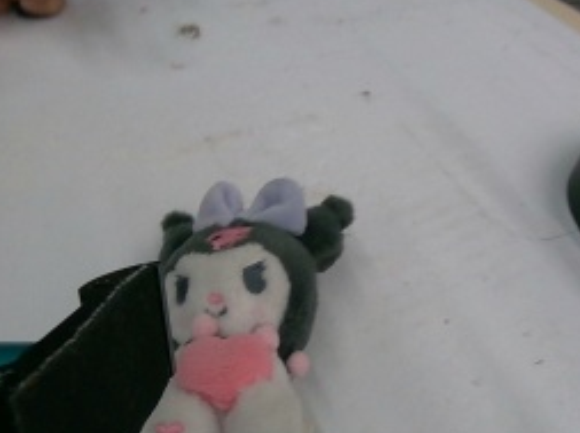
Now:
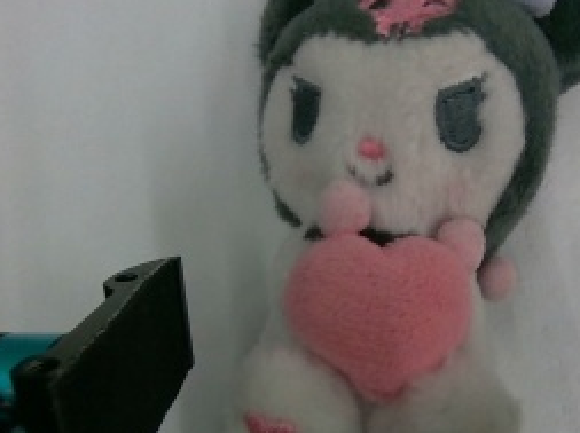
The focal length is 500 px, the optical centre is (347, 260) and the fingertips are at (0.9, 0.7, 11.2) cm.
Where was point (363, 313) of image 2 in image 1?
[211, 362]
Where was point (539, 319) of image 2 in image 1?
[346, 400]
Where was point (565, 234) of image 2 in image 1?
[355, 350]
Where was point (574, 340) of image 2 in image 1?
[369, 409]
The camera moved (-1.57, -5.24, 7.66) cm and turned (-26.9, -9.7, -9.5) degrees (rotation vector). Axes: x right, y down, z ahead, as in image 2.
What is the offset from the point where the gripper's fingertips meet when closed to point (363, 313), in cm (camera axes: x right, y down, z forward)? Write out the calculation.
In image 1: (211, 362)
Lens distortion: small
Without the rotation = (211, 362) rotated by (26.9, 9.7, 9.5) degrees = (303, 107)
Parallax in y = 107 - 313 = -206 px
Pixels from centre = 107 - 260 = -153 px
Depth = (focal length × move down - pixels from centre × move ahead) / parallax = (500 × (-5.24) - (-153) × 7.66) / (-206) = (-2620 - (-1171.98)) / (-206) = -1448.02 / (-206) = 7.0 cm
Right of the camera = (x - centre x) × depth / focal length = (363 - 347) × 7.0 / 500 = 0.2 cm
Down from the camera = (y - centre y) × depth / focal length = (313 - 260) × 7.0 / 500 = 0.7 cm
Offset = (right, down, depth) - fingertips = (0.2, 0.7, 7.0) - (0.9, 0.7, 11.2) = (-0.7, 0.0, -4.2) cm
Between the fingers? maybe
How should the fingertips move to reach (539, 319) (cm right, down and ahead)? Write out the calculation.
In image 1: (346, 400)
Lens distortion: small
Without the rotation = (346, 400) rotated by (26.9, 9.7, 9.5) degrees = (428, 166)
Parallax in y = 166 - 319 = -153 px
Pixels from centre = 166 - 260 = -94 px
Depth = (focal length × move down - pixels from centre × move ahead) / parallax = (500 × (-5.24) - (-94) × 7.66) / (-153) = (-2620 - (-720.04)) / (-153) = -1899.96 / (-153) = 12.4 cm
Right of the camera = (x - centre x) × depth / focal length = (539 - 347) × 12.4 / 500 = 4.8 cm
Down from the camera = (y - centre y) × depth / focal length = (319 - 260) × 12.4 / 500 = 1.5 cm
Offset = (right, down, depth) - fingertips = (4.8, 1.5, 12.4) - (0.9, 0.7, 11.2) = (3.9, 0.8, 1.2) cm
Between the fingers? maybe
